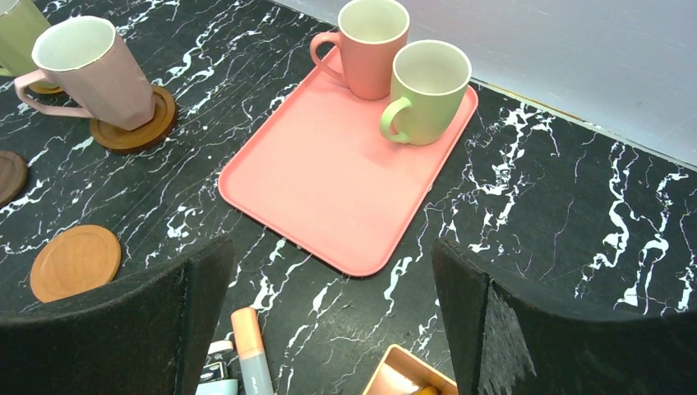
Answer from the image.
Would it be wrong to say the pink cup located at (x=117, y=90) is in the left half of the picture?
no
Would the NumPy slice img[:, img.shape[1] // 2:] include the pink cup located at (x=117, y=90)?
no
